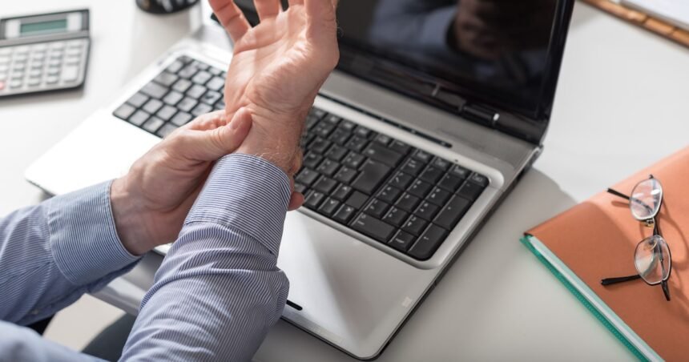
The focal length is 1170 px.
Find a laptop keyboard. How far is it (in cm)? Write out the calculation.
Position in the image: (335, 165)
Endpoints: (146, 85), (460, 216)
Apparent size = sqrt((460 - 146)^2 + (216 - 85)^2) = 340 px
True size: about 32.9 cm
Depth = focal length * true size / apparent size = 1170 * 32.9 / 340 = 113.2 cm
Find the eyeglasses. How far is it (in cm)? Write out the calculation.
Position in the image: (652, 245)
Endpoints: (644, 181), (665, 298)
Apparent size = sqrt((665 - 644)^2 + (298 - 181)^2) = 119 px
True size: about 10.6 cm
Depth = focal length * true size / apparent size = 1170 * 10.6 / 119 = 104.2 cm
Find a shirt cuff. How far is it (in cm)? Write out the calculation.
Position in the image: (245, 199)
Endpoints: (206, 183), (285, 213)
Apparent size = sqrt((285 - 206)^2 + (213 - 183)^2) = 85 px
True size: about 7.3 cm
Depth = focal length * true size / apparent size = 1170 * 7.3 / 85 = 100.5 cm
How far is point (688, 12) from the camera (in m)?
1.29
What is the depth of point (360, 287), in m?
1.05
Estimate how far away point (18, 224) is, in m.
1.07
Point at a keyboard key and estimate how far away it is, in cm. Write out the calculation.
Position in the image: (372, 227)
Endpoints: (354, 220), (392, 235)
Apparent size = sqrt((392 - 354)^2 + (235 - 220)^2) = 41 px
True size: about 3.8 cm
Depth = focal length * true size / apparent size = 1170 * 3.8 / 41 = 108.4 cm
